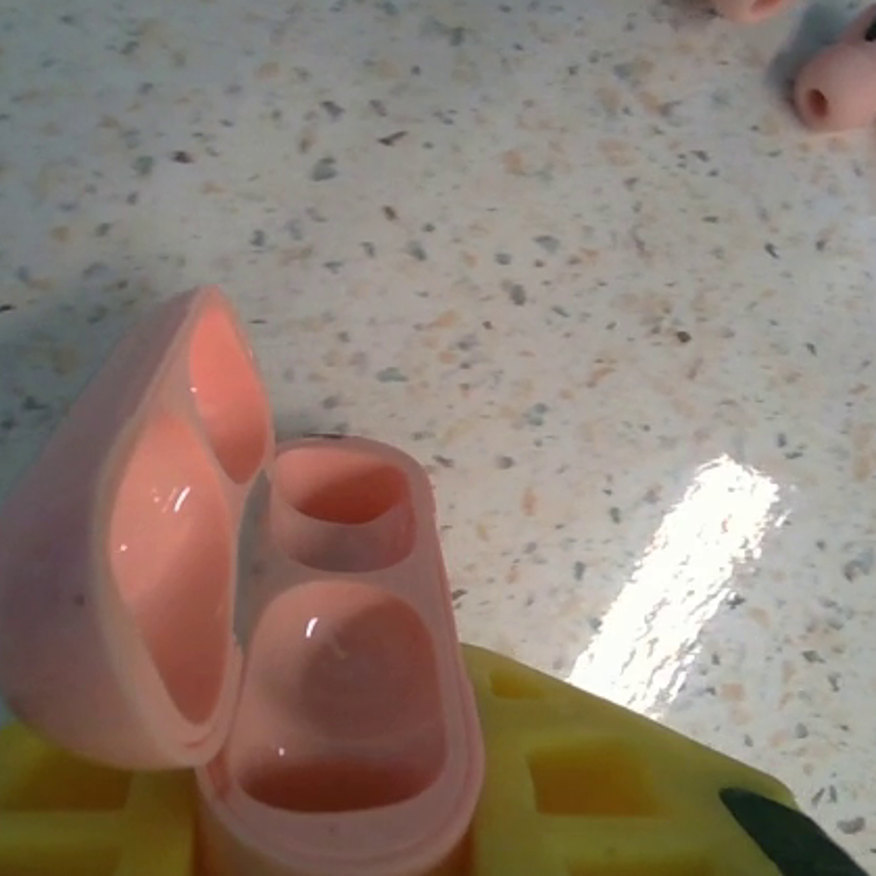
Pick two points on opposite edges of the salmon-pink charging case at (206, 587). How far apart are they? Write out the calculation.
True span ≈ 4.2 cm
Edges: (46, 449), (469, 814)
Span in pixels = sqrt((469 - 46)^2 + (814 - 449)^2) = 559 px
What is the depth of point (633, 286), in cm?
12.5
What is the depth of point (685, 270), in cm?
12.7
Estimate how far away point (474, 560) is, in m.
0.116
